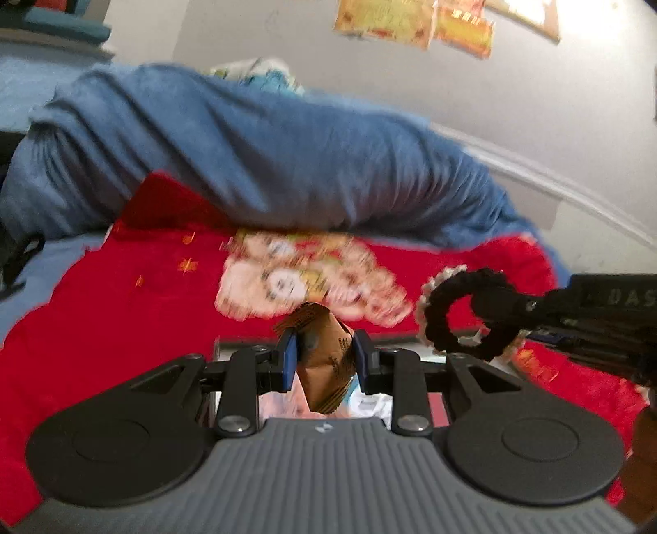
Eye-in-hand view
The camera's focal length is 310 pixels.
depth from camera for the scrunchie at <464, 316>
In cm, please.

45.6 cm from the camera.

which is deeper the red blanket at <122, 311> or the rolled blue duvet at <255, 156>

The rolled blue duvet is the more distant one.

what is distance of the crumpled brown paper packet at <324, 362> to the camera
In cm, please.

The crumpled brown paper packet at <324, 362> sits about 12.3 cm away.

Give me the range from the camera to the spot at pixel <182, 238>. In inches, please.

That's 19.6 in.

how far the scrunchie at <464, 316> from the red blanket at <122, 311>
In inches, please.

Looks like 19.2 in.

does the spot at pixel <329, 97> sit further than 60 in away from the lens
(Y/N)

N.

